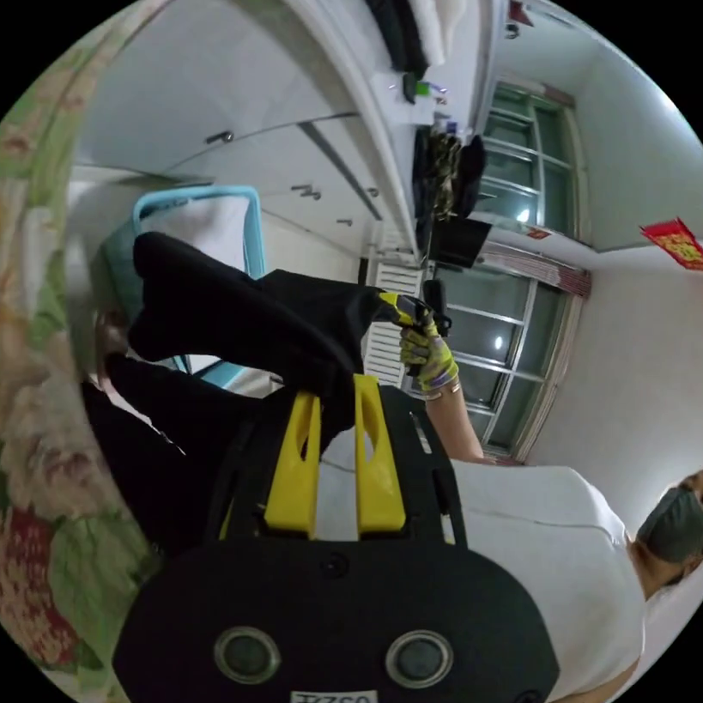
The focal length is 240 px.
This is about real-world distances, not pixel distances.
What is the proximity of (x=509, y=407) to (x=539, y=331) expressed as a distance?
3.858 feet

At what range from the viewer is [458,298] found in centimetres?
307.0

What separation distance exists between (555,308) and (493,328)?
1007mm

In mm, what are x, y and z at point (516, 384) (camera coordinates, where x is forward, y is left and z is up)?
(2975, -2365, -421)

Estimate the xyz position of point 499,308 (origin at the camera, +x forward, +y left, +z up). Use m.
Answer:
(2.907, -1.997, 0.620)

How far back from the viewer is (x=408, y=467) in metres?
0.07

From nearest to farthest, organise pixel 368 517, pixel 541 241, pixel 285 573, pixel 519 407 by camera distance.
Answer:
1. pixel 285 573
2. pixel 368 517
3. pixel 541 241
4. pixel 519 407

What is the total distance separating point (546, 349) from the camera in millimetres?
2792

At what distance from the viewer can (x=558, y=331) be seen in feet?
8.53

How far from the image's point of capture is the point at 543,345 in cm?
279.7

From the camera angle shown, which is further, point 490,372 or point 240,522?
point 490,372

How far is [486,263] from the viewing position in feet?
8.55

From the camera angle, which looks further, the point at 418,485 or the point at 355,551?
the point at 418,485

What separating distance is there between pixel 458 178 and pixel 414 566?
1.27 metres

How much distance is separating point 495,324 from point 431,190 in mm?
2601

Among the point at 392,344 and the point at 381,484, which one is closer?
the point at 381,484

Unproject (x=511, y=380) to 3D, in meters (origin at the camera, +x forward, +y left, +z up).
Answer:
(2.933, -2.231, -0.354)

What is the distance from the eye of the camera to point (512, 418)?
121.01 inches

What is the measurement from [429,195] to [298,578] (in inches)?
51.07

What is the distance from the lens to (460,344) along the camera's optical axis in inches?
125.99

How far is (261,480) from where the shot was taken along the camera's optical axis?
2.60 inches

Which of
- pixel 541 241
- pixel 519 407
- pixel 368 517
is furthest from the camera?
pixel 519 407

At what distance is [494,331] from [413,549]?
140.16 inches
